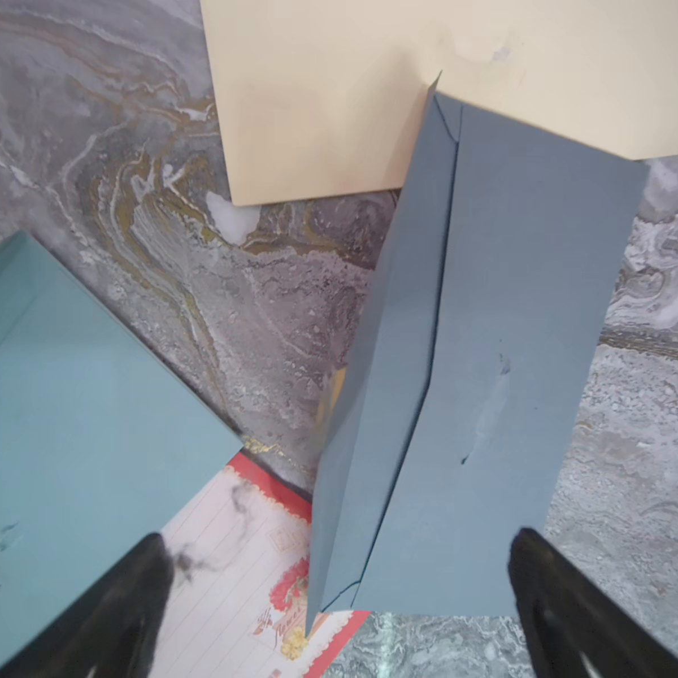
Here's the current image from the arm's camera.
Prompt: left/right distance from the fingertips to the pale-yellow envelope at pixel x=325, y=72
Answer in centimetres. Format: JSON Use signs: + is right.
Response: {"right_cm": -0.6}

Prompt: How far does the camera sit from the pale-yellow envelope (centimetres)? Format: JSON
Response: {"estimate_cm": 14.7}

